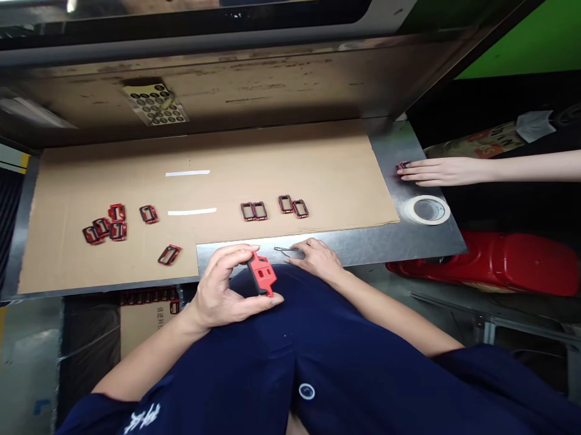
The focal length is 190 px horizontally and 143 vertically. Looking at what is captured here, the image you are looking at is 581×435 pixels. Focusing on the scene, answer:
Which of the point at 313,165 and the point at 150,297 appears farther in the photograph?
the point at 150,297

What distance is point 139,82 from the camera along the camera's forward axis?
1.063 feet

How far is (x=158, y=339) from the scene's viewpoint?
8.76 inches

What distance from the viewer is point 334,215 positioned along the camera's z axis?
546mm

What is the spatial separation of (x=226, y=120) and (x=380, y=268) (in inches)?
55.87

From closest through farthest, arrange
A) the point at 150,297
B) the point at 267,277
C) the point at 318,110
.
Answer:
the point at 267,277 < the point at 318,110 < the point at 150,297

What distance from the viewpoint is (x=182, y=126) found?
48.8cm

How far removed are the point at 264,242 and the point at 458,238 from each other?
1.696ft

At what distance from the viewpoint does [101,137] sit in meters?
0.45

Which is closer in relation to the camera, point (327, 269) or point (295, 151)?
point (327, 269)

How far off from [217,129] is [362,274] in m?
1.37

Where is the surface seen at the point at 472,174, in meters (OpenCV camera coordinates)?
(0.390, -0.126, 0.494)

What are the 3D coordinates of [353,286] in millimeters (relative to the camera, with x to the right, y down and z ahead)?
(115, 174, 397)

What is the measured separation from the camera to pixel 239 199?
0.51 meters

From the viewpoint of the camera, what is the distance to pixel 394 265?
136.2 cm

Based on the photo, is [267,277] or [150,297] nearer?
[267,277]

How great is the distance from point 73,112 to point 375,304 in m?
0.83

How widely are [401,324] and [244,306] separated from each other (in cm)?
28.2

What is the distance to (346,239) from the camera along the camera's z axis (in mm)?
545

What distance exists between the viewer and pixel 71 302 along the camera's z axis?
0.52 meters

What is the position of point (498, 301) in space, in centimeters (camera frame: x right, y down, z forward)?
(145.0, 79.8, 168.0)

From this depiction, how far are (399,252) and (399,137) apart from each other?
1.487ft

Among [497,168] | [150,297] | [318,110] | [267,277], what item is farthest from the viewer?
[150,297]
